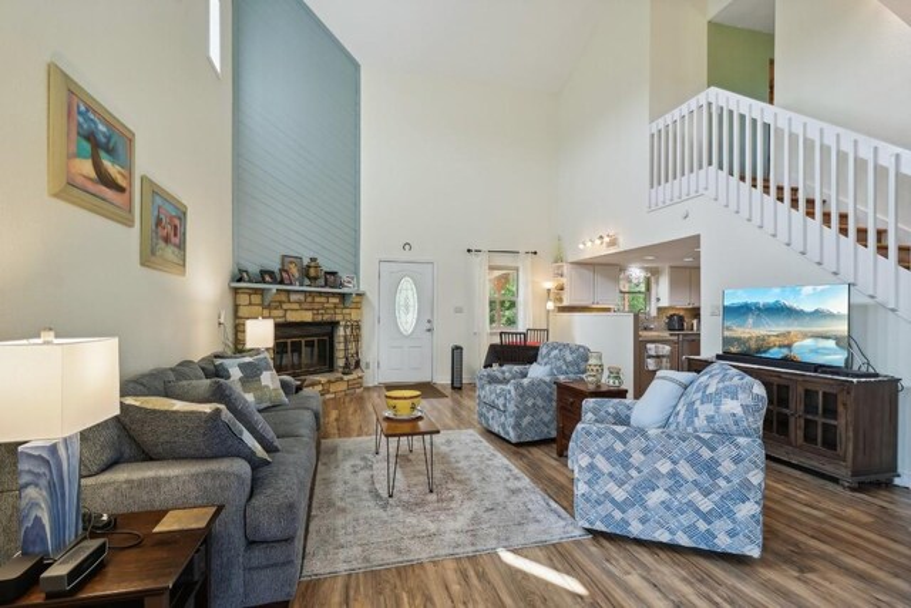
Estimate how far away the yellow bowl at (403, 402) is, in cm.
327.3
